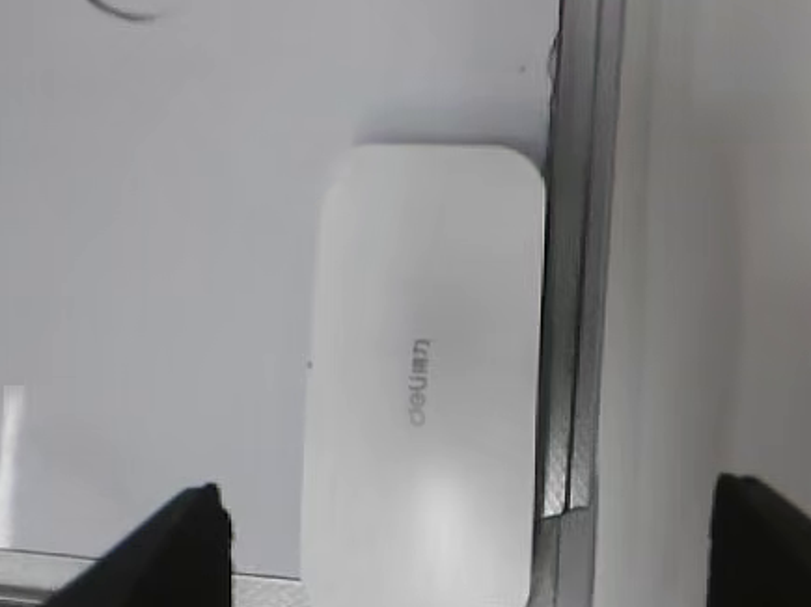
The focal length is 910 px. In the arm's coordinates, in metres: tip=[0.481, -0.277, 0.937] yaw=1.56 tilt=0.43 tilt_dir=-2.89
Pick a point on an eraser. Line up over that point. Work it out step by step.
Eraser: pixel (422, 386)
Where the gripper would land: (511, 442)
Error right in the picture: about -0.023 m
Error up in the picture: about 0.015 m
Picture right, in the arm's axes = (cos(yaw), sin(yaw)) = (cos(1.56), sin(1.56)) = (0.011, 1.000)
Picture up, in the arm's axes = (-sin(yaw), cos(yaw)) = (-1.000, 0.011)
Move = error right * picture right + error up * picture up = -0.023 * (0.011, 1.000) + 0.015 * (-1.000, 0.011) = (-0.015, -0.023) m
Target = tip + move = (0.481, -0.277) + (-0.015, -0.023) = (0.466, -0.300) m
Length of the move = sqrt((-0.015)^2 + (-0.023)^2) = 0.027 m
Lined up to begin with (within 0.02 m)? 0.027 >= 0.02, so no
